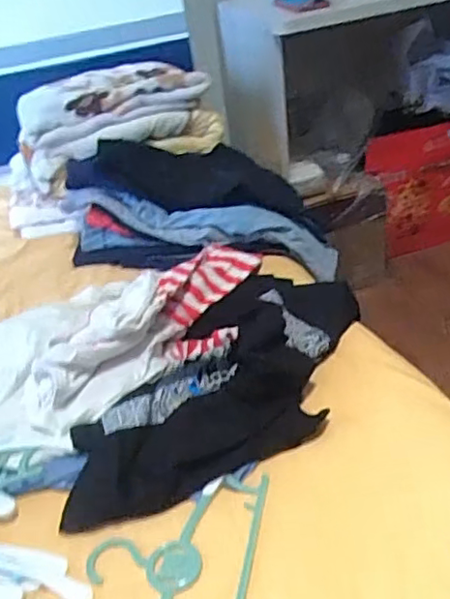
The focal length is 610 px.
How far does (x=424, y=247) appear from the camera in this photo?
6.298 feet

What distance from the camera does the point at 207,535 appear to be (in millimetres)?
604

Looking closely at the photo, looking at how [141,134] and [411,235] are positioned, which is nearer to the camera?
[141,134]

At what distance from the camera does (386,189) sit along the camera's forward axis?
174.5cm

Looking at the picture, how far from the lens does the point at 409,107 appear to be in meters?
1.737

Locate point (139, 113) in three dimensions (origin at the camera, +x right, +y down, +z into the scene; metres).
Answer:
(-0.173, -0.376, 1.259)

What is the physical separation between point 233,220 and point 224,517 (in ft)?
1.922

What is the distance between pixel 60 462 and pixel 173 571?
192 mm

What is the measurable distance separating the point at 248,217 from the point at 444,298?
2.881 ft

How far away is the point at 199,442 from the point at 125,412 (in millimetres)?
91

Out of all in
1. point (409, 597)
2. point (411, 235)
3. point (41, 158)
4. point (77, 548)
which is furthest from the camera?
point (411, 235)

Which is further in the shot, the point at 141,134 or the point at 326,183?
the point at 326,183

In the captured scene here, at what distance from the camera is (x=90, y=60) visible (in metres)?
1.574

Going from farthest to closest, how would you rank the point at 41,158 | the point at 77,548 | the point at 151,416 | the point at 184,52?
the point at 184,52 → the point at 41,158 → the point at 151,416 → the point at 77,548

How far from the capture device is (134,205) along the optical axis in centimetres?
110.0

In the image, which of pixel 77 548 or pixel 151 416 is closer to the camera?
pixel 77 548

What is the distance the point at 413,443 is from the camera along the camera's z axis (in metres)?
0.691

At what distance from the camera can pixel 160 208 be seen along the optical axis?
3.578ft

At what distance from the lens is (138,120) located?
1.262m

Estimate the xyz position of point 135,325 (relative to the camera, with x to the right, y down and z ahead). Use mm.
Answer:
(-114, 34, 775)

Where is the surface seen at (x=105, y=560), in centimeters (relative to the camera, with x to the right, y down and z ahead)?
(-11.7, 25.7, 59.1)

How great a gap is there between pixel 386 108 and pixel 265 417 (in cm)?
146.4

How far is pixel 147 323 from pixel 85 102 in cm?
64.3
